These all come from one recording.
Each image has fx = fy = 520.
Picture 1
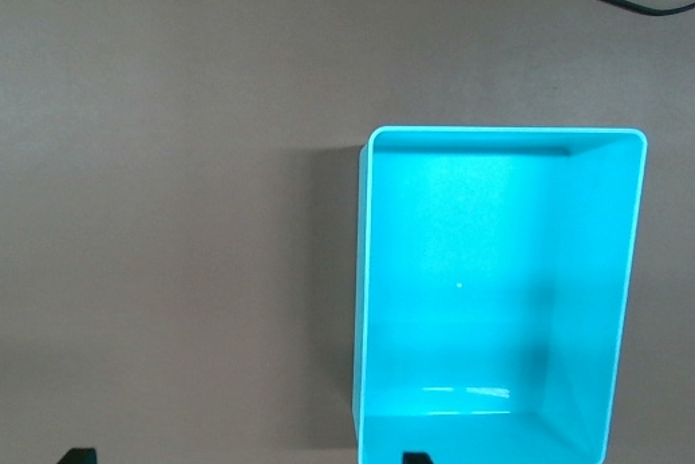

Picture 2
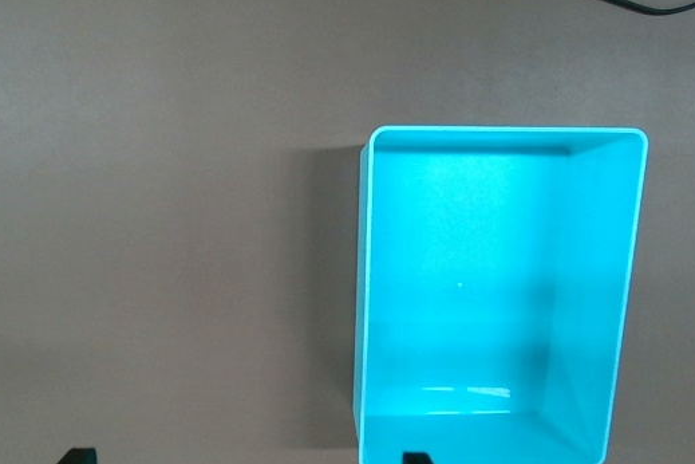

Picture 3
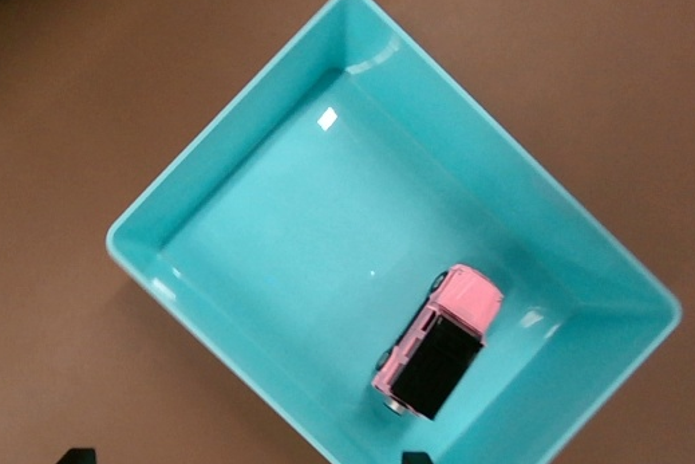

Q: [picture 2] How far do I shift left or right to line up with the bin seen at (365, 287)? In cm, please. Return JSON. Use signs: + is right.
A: {"right_cm": 8.2}
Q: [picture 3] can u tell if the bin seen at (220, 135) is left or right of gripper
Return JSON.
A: {"answer": "left"}
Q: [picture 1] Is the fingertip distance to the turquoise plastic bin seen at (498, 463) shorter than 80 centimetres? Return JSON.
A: {"answer": true}
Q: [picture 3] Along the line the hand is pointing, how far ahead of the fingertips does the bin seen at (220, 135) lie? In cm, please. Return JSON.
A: {"answer_cm": 21.3}
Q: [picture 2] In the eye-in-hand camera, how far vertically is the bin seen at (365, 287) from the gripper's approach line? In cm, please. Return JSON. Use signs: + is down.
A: {"down_cm": -1.3}
